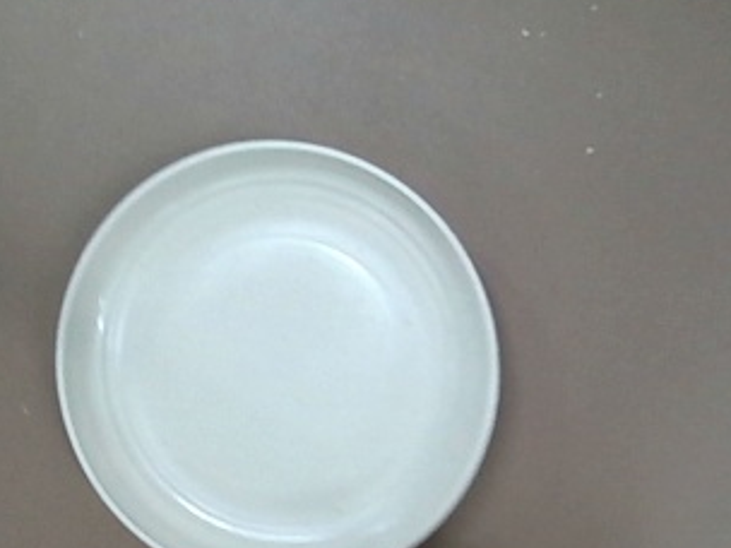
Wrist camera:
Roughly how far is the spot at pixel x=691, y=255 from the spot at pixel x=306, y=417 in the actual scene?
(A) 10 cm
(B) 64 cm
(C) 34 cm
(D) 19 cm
D
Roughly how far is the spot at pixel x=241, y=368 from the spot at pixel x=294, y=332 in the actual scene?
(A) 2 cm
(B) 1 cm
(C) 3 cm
C
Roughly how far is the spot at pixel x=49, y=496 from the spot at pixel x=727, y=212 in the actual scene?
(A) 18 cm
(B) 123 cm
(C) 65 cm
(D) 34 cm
D
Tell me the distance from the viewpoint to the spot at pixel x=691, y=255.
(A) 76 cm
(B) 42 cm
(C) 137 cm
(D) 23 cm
B
